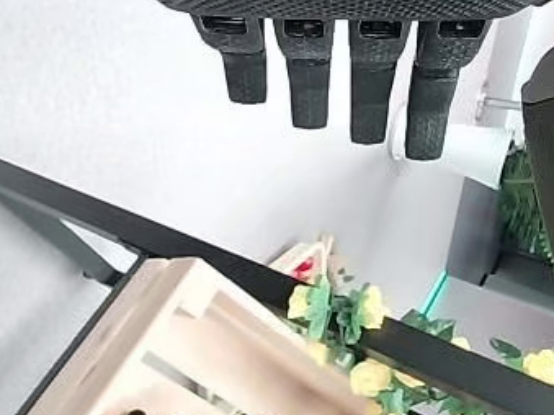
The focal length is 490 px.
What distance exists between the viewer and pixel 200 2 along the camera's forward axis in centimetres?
9.0

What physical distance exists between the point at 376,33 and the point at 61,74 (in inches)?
26.50

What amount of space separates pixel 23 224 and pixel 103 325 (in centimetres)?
34.7

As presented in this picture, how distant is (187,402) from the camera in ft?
1.57

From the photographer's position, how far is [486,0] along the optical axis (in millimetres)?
76

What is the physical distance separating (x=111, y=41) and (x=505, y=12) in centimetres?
75.2

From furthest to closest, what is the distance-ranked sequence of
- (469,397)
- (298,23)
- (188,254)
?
(188,254) → (469,397) → (298,23)

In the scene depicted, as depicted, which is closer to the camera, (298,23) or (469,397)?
(298,23)

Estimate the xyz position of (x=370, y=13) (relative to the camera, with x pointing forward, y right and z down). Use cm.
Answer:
(8.8, 1.7, -3.6)

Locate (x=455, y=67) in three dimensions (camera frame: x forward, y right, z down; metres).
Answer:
(0.145, 0.055, -0.043)

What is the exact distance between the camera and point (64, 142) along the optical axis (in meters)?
0.73

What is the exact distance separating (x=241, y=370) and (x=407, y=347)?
0.19 meters

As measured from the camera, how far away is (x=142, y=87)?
2.664ft

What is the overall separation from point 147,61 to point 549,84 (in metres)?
0.81

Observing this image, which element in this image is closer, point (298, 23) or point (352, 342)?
point (298, 23)

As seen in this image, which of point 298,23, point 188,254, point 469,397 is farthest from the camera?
point 188,254

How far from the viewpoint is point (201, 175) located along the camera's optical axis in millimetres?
999

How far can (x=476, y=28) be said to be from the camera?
0.11 meters

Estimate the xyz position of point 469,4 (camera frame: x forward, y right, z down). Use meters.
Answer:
(0.079, 0.033, -0.035)

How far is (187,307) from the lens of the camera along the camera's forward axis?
39.7 centimetres

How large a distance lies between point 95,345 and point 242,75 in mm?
325

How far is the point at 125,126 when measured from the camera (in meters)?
0.81
